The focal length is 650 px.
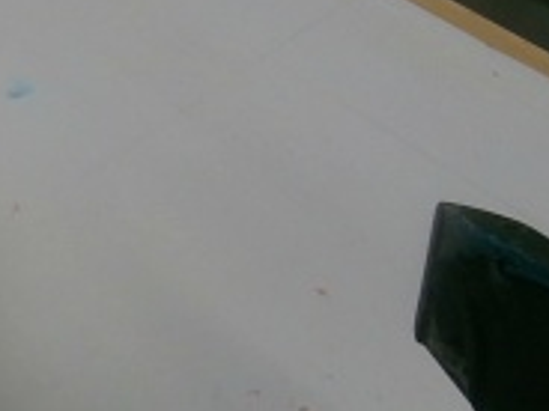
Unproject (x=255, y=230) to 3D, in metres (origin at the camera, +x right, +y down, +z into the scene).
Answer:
(-0.008, 0.009, 0.226)

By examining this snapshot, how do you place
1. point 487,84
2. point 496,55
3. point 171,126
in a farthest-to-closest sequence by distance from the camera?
point 496,55, point 487,84, point 171,126

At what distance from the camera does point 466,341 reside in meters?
0.094

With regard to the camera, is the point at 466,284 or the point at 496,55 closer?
the point at 466,284

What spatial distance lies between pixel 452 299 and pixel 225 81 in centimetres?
20.5

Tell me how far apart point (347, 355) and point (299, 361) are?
0.68 inches

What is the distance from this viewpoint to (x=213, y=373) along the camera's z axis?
0.178 meters

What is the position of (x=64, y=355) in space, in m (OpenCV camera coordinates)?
(-0.055, 0.040, 0.163)

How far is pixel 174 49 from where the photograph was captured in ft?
0.944

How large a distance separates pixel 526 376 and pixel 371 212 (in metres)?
0.175

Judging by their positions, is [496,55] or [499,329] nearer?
[499,329]

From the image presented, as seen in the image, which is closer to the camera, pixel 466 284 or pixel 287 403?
pixel 466 284

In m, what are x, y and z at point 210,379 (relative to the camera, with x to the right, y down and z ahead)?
(-0.018, 0.048, 0.177)

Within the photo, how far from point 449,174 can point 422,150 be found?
0.015 meters

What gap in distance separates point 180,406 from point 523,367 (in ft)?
0.340

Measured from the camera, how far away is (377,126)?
12.01 inches

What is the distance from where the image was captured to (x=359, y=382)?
0.649 ft

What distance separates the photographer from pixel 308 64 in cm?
32.3

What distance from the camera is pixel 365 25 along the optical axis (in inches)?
14.85

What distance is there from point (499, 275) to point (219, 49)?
0.234m

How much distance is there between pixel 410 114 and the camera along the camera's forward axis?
0.323 metres

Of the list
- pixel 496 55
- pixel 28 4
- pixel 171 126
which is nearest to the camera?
pixel 171 126

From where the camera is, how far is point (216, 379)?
0.177 m
